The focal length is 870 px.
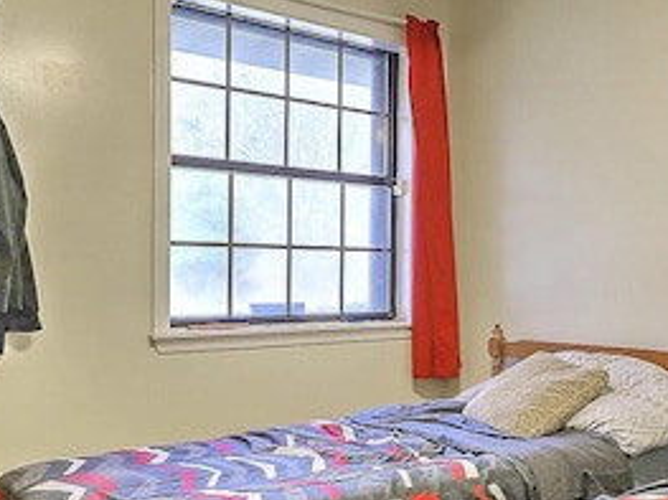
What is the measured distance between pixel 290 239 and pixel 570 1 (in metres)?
1.55

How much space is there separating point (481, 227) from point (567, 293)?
60 centimetres

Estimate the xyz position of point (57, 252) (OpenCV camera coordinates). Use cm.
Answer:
(-94, 2, 329)

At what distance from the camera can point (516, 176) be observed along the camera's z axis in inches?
149

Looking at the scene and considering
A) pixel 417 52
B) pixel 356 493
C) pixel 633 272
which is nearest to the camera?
pixel 356 493

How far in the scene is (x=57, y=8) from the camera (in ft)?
10.8

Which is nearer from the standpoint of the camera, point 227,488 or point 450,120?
point 227,488

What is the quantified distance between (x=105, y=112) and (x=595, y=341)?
204 cm

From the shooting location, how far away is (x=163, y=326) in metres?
3.46

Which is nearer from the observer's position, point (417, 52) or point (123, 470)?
point (123, 470)

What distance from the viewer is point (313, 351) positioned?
12.5ft

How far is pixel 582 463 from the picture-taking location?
100 inches

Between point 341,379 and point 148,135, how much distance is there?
4.21 feet

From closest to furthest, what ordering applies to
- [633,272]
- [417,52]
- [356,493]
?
1. [356,493]
2. [633,272]
3. [417,52]

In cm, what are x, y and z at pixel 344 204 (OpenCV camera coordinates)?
(6, -20, 403)

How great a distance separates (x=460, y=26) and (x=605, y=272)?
1.44m

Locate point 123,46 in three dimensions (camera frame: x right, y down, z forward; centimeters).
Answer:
(-74, -73, 342)

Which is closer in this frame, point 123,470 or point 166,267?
point 123,470

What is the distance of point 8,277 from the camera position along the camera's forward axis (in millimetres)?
3049

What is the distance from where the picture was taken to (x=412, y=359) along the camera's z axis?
13.3 ft

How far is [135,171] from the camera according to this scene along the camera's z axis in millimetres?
3438

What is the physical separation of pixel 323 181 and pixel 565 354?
134 centimetres

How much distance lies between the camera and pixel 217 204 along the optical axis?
369cm
